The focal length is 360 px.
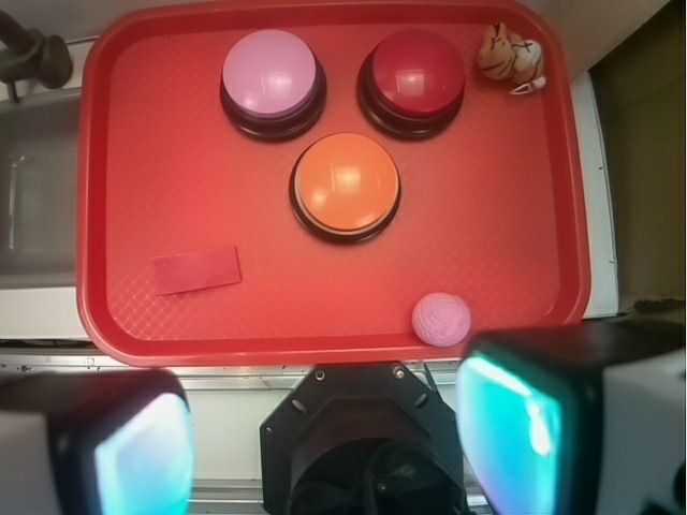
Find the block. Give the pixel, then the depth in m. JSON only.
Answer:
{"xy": [195, 269], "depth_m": 0.292}

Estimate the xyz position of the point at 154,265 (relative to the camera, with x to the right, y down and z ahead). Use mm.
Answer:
(-144, 2, 292)

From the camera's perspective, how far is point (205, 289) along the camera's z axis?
0.29 meters

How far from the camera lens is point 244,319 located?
0.29 metres

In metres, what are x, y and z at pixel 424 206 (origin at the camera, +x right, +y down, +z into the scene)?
(0.083, -0.047, 0.298)

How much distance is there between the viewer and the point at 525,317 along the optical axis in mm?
294

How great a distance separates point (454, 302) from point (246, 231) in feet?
0.59

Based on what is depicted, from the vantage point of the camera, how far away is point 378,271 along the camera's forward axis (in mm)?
295

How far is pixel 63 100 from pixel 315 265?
0.924 ft

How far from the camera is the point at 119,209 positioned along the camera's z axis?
29.6cm

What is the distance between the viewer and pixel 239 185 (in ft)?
0.98

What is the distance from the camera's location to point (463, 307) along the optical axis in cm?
27.8

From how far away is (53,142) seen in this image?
0.997 ft

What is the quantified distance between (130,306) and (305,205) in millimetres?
170

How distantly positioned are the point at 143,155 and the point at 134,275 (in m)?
0.10
